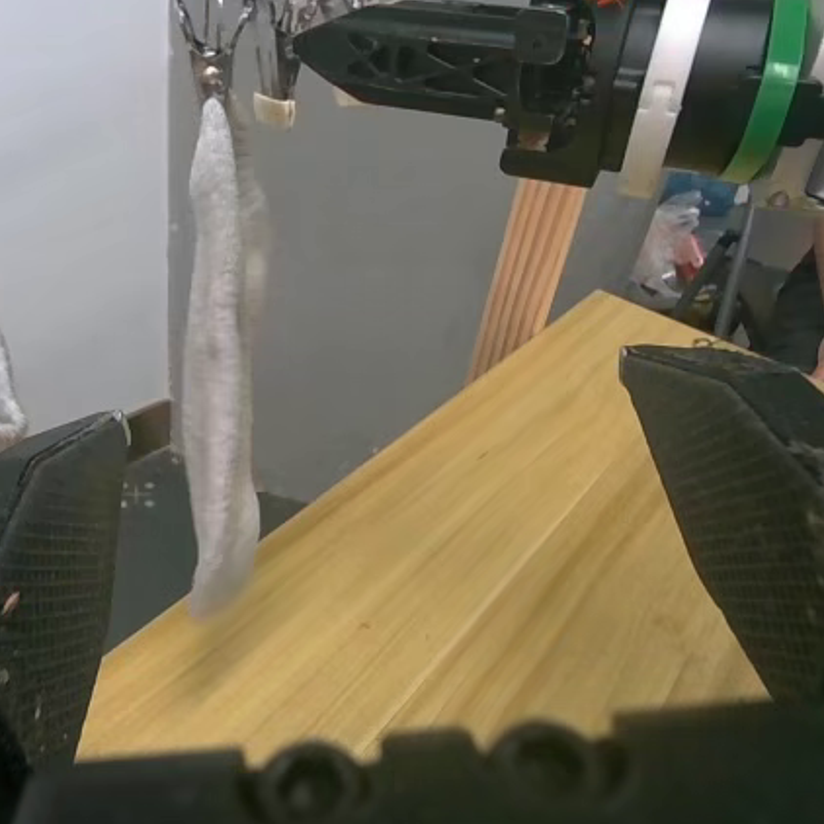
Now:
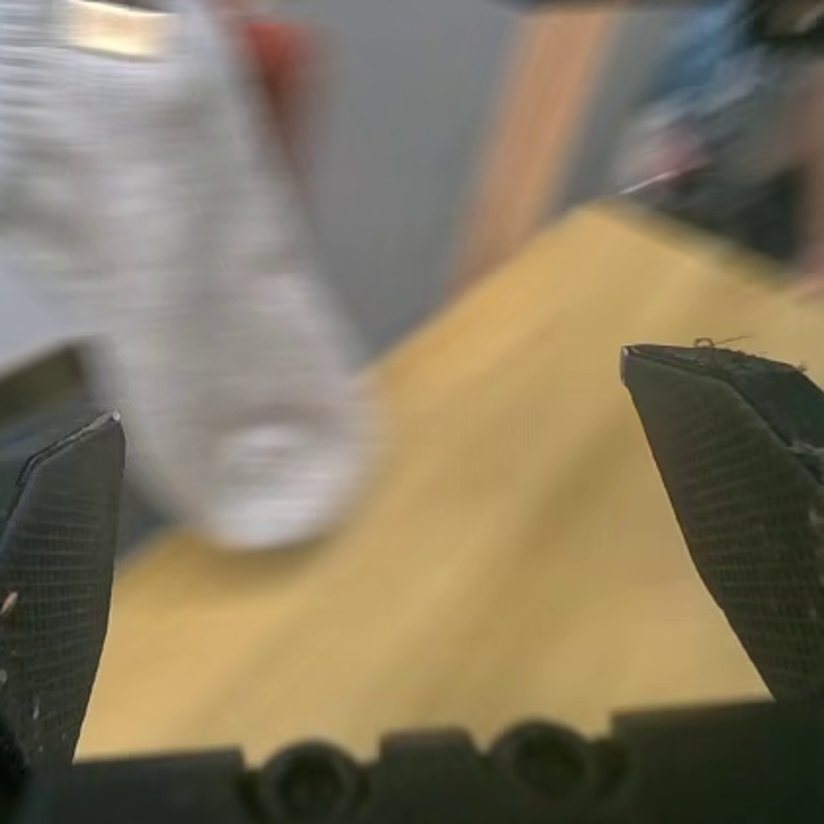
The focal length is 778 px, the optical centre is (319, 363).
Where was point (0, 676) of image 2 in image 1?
on the gripper
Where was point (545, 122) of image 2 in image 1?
[553, 216]
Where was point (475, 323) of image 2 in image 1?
[491, 395]
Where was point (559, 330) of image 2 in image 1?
[569, 403]
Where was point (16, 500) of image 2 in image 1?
on the gripper
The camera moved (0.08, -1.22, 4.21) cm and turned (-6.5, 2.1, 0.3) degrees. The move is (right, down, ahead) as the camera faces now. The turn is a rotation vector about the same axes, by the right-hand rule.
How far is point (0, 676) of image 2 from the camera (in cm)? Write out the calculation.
Same point in image 1: it moves with the camera, so can't triangulate
Depth by eye ≈ 6.5 cm
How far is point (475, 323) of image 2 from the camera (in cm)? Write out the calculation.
Same point in image 1: (491, 395)
Lens distortion: small
With the camera's turn undone = (491, 395) rotated by (6.5, -2.1, -0.3) degrees = (462, 306)
Parallax in y = 306 − 323 = -17 px
Pixels from centre = 306 − 363 = -57 px
Depth = (focal length × move down − pixels from centre × move ahead) ÷ parallax = (778 × (-1.22) − (-57) × 4.21) ÷ (-17) = (-949.16 − (-239.97)) ÷ (-17) = -709.19 ÷ (-17) = 41.7 cm
